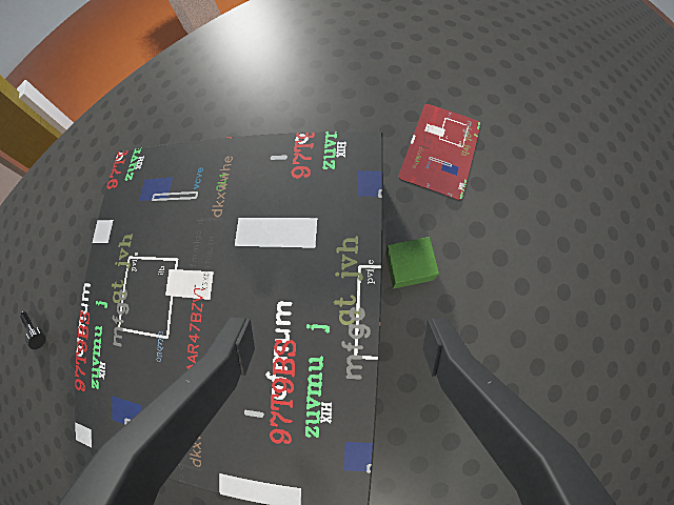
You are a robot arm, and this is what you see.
Estimate the camera's range to the bolt at 33,335.
Answer:
230 mm.
What's the camera's distance to the block at 411,262?
Answer:
214 mm.
For this image, determine the depth of the card at 441,152.
Answer:
260 mm.
I'd like the distance from the camera to the box at 259,262.
Answer:
182 mm.
Camera distance of the surface at 370,244?
Answer:
179 mm.
Which one is more in the foreground, the surface at 96,79 or the surface at 124,251?
Answer:
The surface at 124,251.
What's the depth to the surface at 298,345?
Answer:
168 mm.
